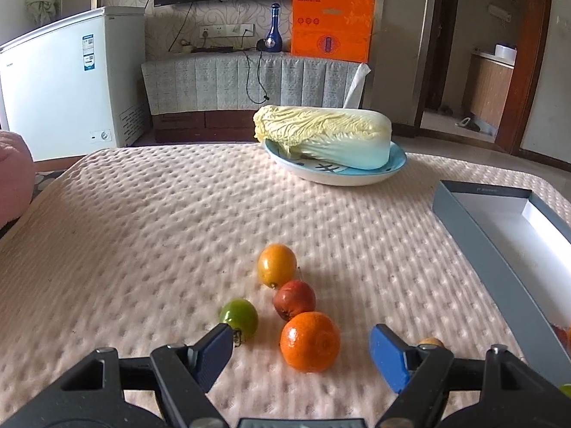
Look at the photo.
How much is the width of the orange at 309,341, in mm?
approx. 39 mm

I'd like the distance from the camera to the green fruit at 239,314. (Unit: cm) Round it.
approx. 21 cm

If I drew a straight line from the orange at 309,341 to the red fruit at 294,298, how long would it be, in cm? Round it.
approx. 4 cm

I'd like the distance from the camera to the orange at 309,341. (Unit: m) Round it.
approx. 0.19 m

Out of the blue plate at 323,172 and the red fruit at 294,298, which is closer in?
the red fruit

